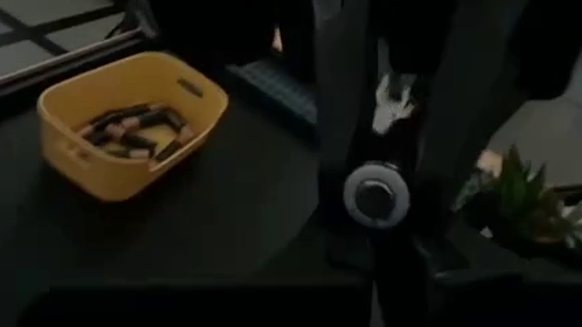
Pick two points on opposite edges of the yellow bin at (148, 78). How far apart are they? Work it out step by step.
True size ≈ 16.1 cm
Opposite edges: (56, 168), (190, 68)
Size in the image = sqrt((190 - 56)^2 + (168 - 68)^2) = 167 px
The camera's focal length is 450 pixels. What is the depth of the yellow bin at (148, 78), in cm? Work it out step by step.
Depth = focal length * true size / size in the image = 450 * 16.1 / 167 = 43.4 cm
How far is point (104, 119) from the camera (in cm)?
42.6
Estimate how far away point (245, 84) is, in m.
0.59
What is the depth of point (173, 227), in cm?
38.4
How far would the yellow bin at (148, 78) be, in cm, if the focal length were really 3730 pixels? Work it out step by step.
Depth = focal length * true size / size in the image = 3730 * 16.1 / 167 = 359.6 cm
